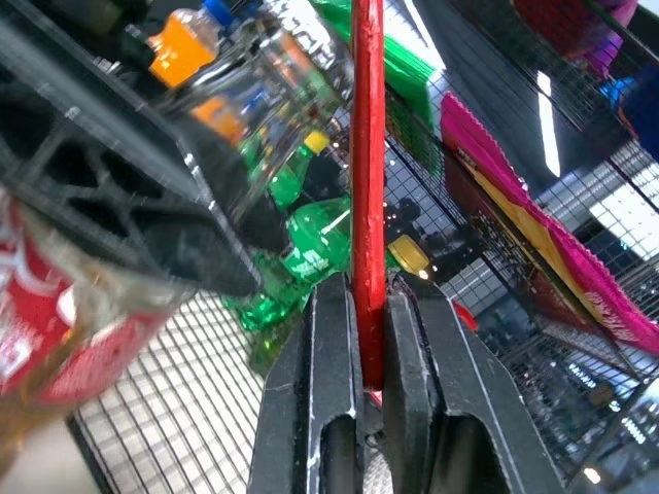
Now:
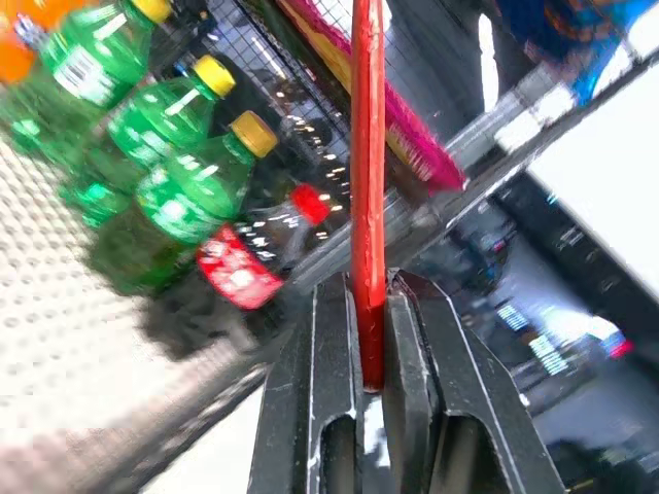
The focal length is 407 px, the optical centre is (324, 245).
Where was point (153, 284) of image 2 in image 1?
hidden
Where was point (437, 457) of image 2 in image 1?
on the gripper
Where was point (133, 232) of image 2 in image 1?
hidden
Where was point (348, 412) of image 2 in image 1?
on the gripper
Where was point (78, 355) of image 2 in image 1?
hidden
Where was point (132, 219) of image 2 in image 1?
hidden
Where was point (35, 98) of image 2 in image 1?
hidden
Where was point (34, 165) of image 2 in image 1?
hidden
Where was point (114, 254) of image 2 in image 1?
hidden
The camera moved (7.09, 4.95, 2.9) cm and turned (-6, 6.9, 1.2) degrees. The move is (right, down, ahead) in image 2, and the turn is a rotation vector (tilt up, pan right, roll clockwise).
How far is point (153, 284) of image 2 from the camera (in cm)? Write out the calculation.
Match in image 1: hidden, so can't triangulate
Depth by eye ≈ 27.5 cm
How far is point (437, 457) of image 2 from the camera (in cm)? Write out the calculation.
Match in image 1: it moves with the camera, so can't triangulate
Depth by eye ≈ 6.2 cm
